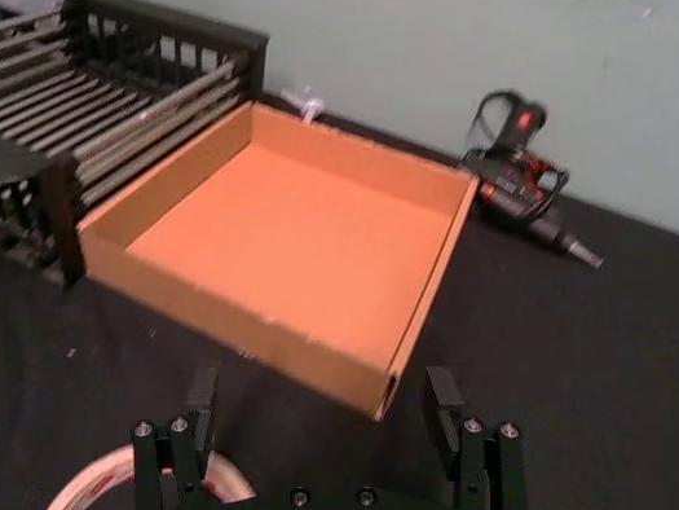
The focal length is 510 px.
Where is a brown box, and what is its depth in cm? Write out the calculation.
Position in the image: (296, 241)
Endpoints: (144, 175), (431, 301)
Size in pixels = √((431 − 144)² + (301 − 175)²) = 313 px
Real size ≈ 20.0 cm
Distance from the camera = focal length × real size / size in pixels = 510 × 20.0 / 313 = 32.6 cm
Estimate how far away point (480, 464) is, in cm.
14.9
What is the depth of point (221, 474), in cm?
22.7
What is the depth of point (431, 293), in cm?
28.2
